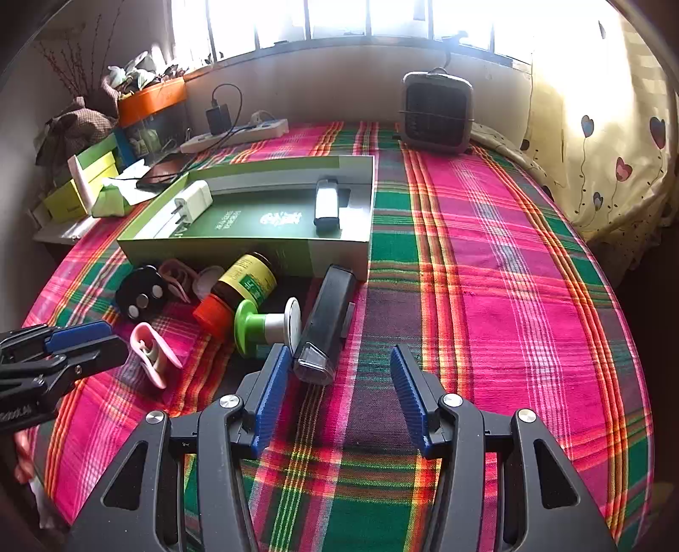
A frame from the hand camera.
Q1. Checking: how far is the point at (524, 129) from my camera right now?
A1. 40.4 cm

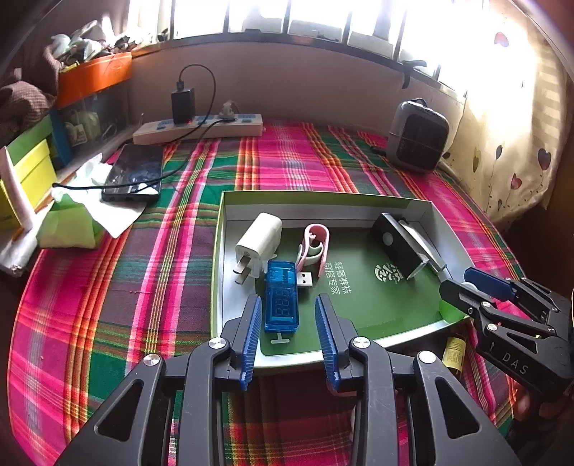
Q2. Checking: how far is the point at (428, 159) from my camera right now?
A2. 33.8 cm

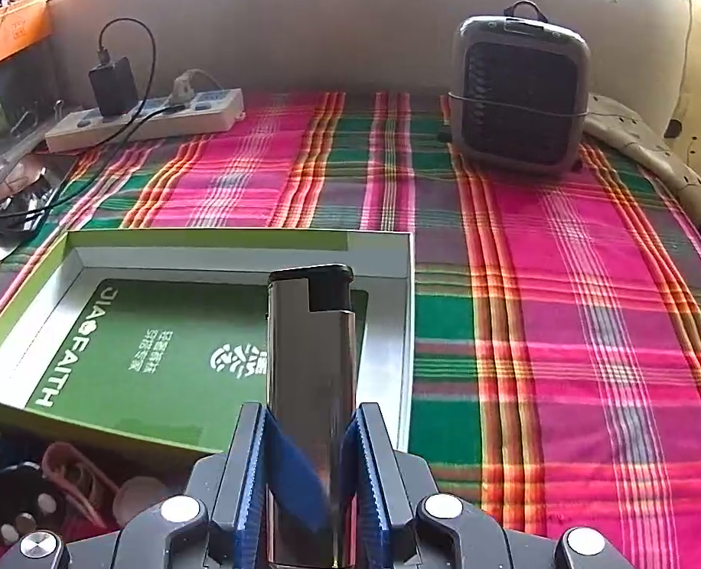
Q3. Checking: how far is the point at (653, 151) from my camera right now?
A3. 41.8 cm

